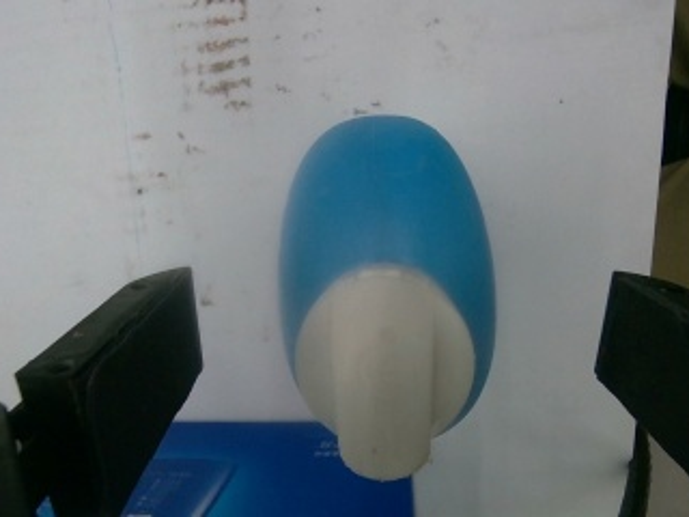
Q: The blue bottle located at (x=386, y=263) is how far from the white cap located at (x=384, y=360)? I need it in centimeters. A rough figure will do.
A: 2 centimetres.
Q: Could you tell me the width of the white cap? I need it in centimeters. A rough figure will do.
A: 3 centimetres.
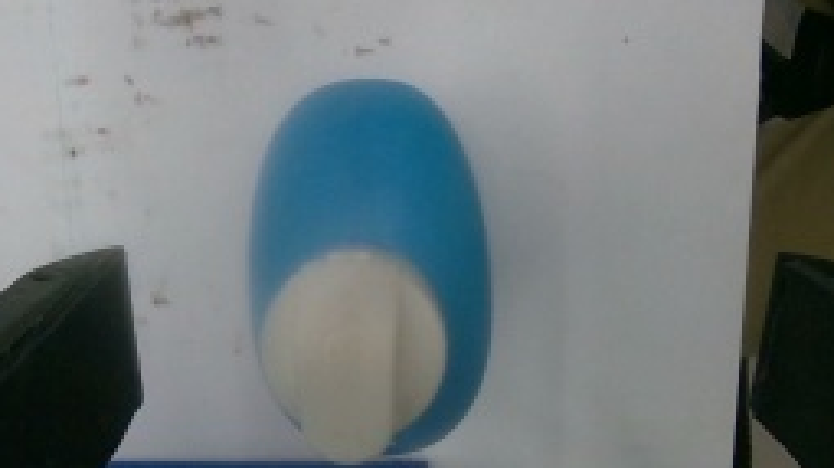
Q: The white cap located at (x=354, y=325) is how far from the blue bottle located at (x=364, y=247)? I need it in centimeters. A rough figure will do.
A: 2 centimetres.
